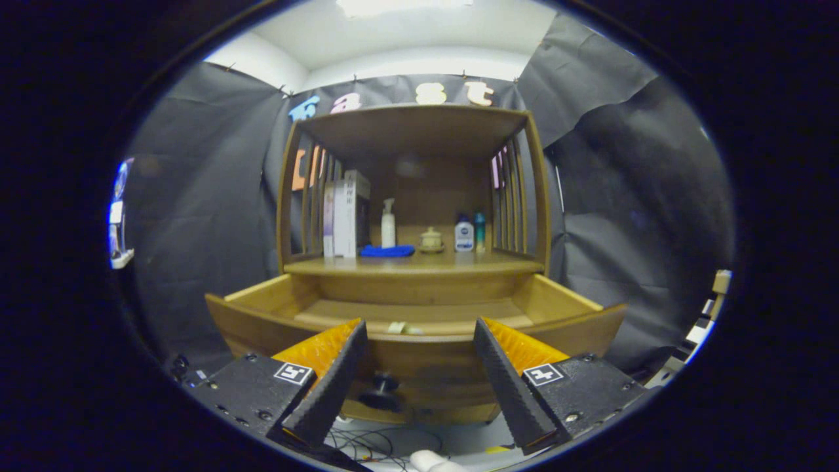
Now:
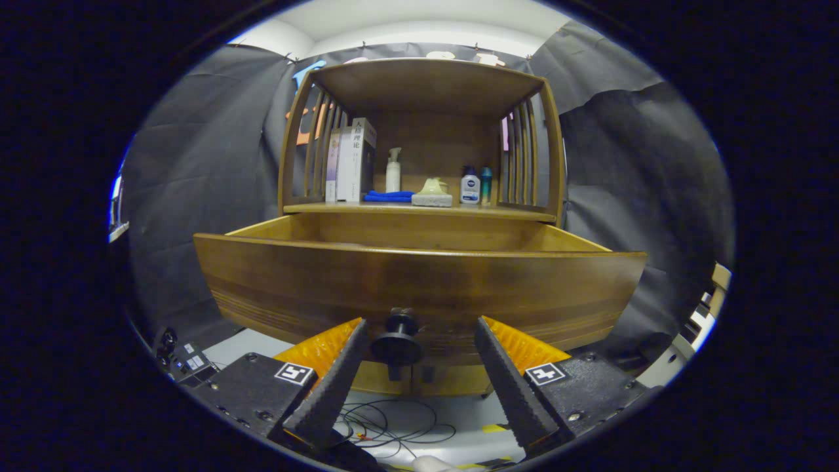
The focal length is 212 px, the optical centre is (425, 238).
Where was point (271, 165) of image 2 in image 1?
[271, 208]
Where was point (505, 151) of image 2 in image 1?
[496, 191]
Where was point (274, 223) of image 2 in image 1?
[275, 284]
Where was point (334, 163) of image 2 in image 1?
[330, 219]
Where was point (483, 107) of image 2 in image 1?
[471, 150]
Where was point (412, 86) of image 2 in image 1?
[398, 135]
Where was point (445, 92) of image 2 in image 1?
[431, 138]
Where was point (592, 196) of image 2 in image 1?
[589, 224]
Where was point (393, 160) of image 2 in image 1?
[387, 211]
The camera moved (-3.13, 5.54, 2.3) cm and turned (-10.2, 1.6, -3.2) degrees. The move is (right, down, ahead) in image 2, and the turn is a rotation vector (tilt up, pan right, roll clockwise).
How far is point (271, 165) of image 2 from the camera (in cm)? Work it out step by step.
Match in image 1: (271, 208)
Lens distortion: too large to triangulate
Estimated depth ≈ 89.8 cm
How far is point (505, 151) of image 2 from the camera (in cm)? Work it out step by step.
Match in image 1: (496, 191)
Lens distortion: too large to triangulate
Estimated depth ≈ 61.1 cm
